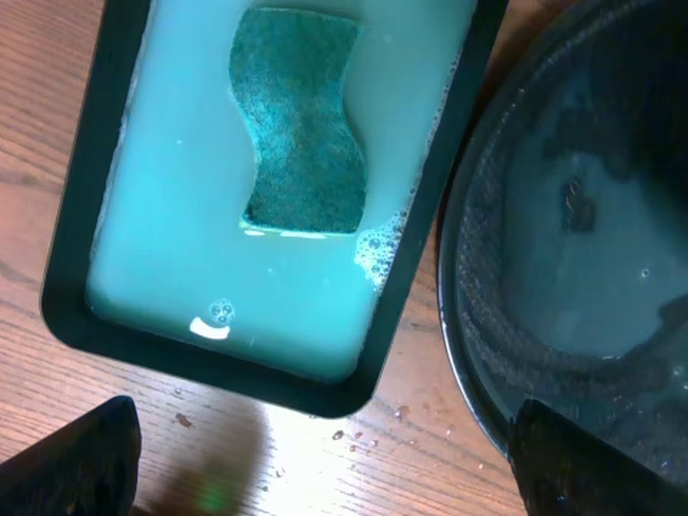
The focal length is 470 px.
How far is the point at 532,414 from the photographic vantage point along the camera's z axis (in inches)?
3.52

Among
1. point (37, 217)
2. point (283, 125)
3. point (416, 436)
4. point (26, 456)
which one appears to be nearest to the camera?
point (26, 456)

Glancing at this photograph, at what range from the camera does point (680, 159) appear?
0.290 meters

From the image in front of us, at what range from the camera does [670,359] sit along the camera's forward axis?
0.312 meters

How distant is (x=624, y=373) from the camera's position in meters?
0.312

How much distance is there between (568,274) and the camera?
0.297 metres

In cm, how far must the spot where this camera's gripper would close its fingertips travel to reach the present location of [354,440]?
23.4

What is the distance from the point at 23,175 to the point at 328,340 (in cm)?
20.8

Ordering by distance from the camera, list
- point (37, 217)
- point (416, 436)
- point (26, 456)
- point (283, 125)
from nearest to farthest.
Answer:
1. point (26, 456)
2. point (283, 125)
3. point (37, 217)
4. point (416, 436)

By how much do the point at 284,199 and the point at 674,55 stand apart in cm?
24.4

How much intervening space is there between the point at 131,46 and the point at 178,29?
1.09 inches

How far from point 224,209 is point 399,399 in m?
0.165

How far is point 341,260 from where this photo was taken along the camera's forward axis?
284 millimetres

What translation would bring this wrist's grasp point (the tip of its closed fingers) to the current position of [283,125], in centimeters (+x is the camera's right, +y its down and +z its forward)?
(-2.8, -10.4, 15.1)

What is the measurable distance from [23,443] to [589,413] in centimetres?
37.7

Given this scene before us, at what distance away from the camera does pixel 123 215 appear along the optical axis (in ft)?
0.886

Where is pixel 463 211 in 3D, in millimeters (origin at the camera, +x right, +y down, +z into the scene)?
(71, -28, 282)

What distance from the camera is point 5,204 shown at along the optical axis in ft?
0.884

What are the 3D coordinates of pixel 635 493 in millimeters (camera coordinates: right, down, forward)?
(38, 31, 62)

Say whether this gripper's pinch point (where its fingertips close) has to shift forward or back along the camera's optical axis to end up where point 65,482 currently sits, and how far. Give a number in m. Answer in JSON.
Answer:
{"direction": "back", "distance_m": 0.028}

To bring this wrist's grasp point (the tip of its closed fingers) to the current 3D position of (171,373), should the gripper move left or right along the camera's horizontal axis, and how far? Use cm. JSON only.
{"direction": "left", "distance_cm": 9.2}

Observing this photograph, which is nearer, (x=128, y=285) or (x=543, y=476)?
(x=543, y=476)

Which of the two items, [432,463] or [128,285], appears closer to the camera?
[128,285]

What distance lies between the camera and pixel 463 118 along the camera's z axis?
0.265m

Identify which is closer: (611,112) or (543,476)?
(543,476)

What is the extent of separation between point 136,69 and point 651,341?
36.0cm

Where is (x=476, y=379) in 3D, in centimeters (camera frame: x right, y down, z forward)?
(8.5, 7.8, 30.2)
